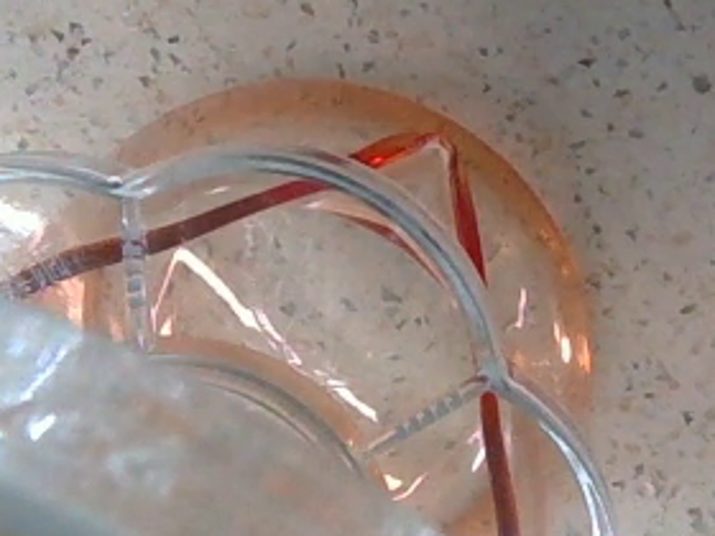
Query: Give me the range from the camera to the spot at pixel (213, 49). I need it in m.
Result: 0.197 meters
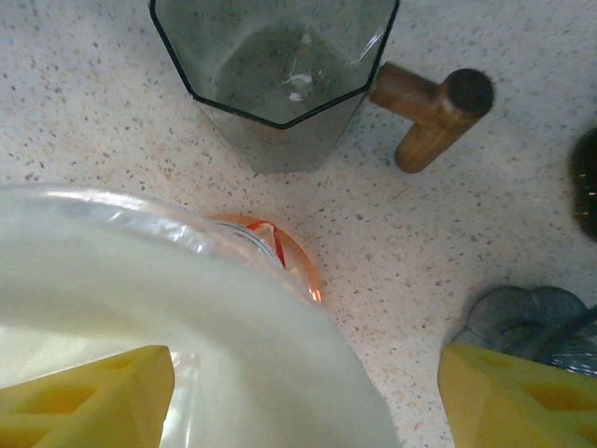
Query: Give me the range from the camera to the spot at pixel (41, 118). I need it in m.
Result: 0.214 meters
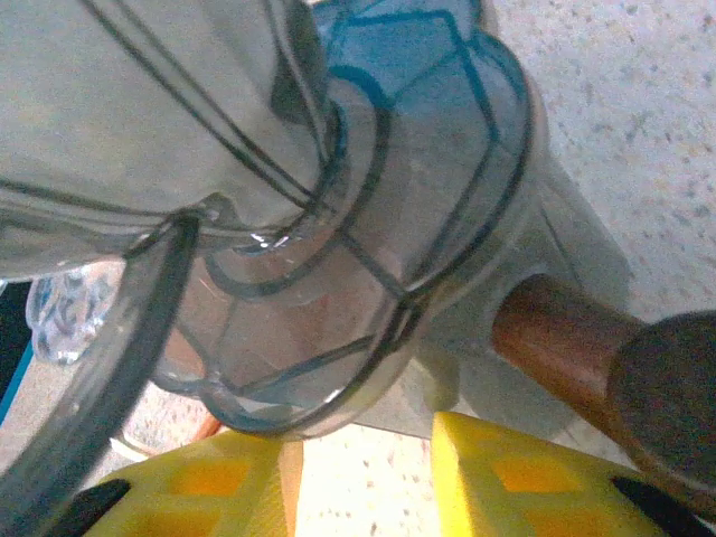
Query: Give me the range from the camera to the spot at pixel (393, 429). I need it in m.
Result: 0.165 meters
